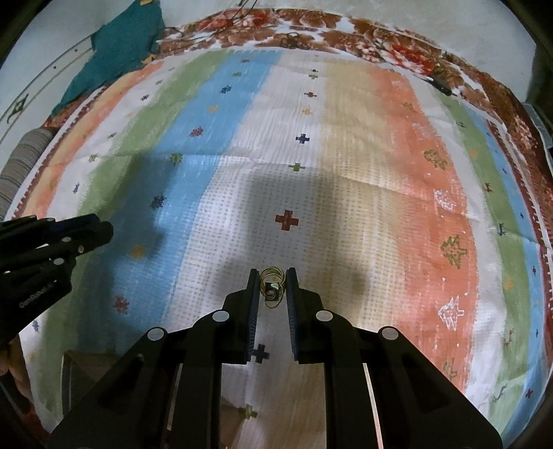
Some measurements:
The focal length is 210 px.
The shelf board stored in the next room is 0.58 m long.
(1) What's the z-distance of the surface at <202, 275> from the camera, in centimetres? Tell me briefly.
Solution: About 17.0 centimetres.
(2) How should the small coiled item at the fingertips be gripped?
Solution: Gently, so it doesn't bend
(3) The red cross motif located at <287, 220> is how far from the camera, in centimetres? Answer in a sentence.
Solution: The camera is 18.9 centimetres from the red cross motif located at <287, 220>.
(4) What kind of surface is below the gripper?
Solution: A striped, patterned cloth
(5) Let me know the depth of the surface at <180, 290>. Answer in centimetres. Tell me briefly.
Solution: Roughly 16.6 centimetres.
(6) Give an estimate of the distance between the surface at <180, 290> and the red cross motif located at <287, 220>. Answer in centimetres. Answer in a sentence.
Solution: I get 11.4 centimetres.
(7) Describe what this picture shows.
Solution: A black two-fingered gripper reaches over a pale cloth with stripes of orange, green, blue and tan and small printed motifs. A small coiled, metallic-looking item is seen at the gripper's fingertips. A floral fabric, a teal cloth and part of another black device are around the edges.
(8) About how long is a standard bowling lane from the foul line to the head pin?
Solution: 60 feet, about 18.3 m
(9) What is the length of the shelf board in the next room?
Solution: 0.58 m
